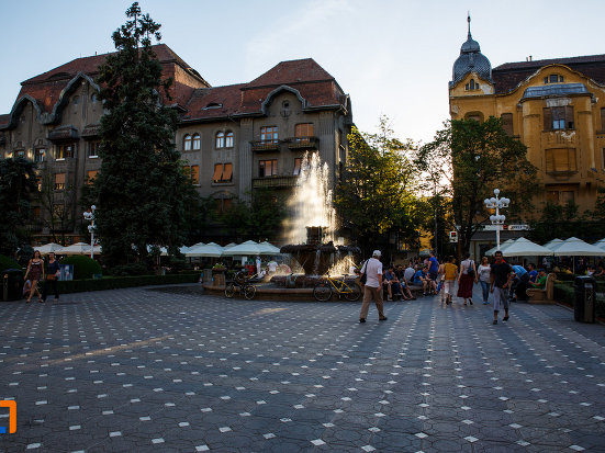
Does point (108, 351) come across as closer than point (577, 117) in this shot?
Yes

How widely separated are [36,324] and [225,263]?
31.4 metres

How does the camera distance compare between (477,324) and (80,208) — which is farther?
(80,208)

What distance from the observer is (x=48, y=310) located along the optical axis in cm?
1452

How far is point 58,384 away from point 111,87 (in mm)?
29309

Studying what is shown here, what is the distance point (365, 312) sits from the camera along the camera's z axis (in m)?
11.6

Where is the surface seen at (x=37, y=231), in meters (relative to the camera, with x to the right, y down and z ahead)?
(-27.08, 0.56, 46.95)

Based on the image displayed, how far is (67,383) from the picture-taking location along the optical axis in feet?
20.4

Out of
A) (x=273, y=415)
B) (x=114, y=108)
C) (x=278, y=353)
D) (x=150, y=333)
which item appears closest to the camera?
(x=273, y=415)

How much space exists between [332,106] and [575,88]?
75.2 feet

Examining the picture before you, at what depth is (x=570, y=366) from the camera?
7006 mm

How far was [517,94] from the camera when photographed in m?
43.6

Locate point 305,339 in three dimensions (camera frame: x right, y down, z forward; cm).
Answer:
(7, 237, 948)

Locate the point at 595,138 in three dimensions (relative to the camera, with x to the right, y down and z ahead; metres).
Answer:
(27.46, -8.23, 41.78)

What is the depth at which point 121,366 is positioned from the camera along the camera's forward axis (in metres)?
7.15

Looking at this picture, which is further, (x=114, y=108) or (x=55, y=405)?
(x=114, y=108)

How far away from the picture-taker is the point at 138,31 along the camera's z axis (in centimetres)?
3119

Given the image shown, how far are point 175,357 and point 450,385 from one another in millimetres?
4568

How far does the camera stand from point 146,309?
15.4 m

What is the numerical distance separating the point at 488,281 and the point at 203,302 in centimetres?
1114

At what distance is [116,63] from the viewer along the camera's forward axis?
30500 millimetres

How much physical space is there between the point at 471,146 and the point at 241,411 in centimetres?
3420

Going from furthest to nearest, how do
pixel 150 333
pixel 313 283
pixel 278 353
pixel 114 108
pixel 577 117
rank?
pixel 577 117 → pixel 114 108 → pixel 313 283 → pixel 150 333 → pixel 278 353
